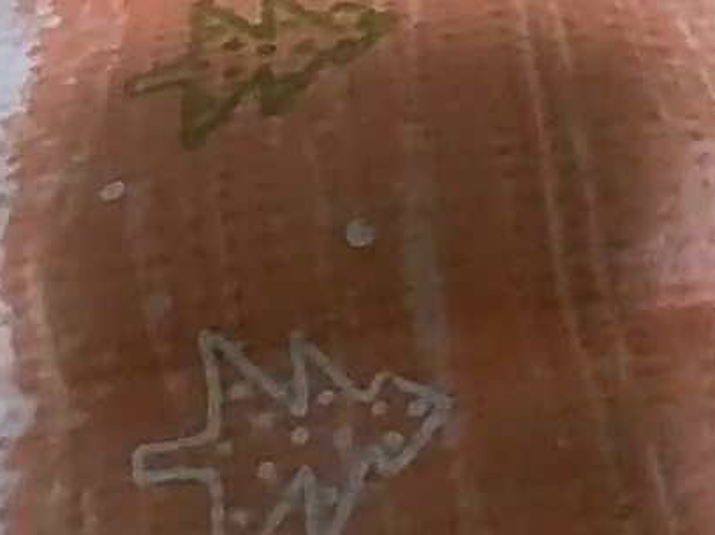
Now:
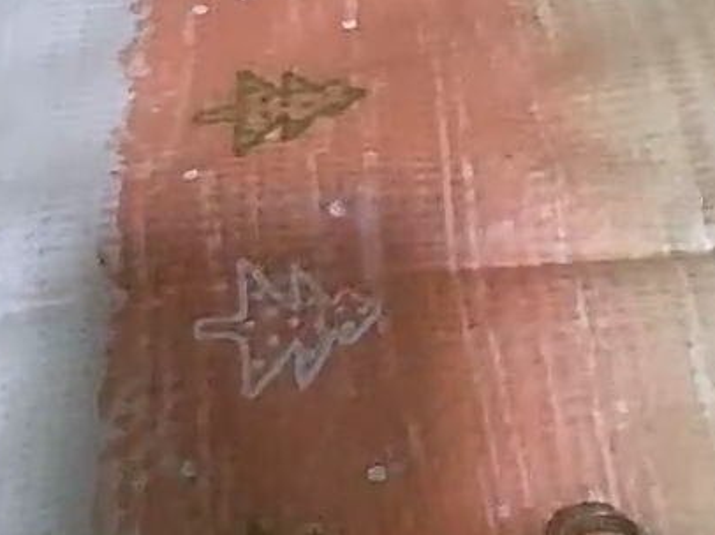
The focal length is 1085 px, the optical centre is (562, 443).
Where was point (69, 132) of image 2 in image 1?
out of view
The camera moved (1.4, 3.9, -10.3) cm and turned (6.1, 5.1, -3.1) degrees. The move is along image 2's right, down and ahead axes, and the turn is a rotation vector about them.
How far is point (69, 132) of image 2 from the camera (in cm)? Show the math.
Match in image 1: out of view, so can't triangulate
Depth ≈ 25.3 cm
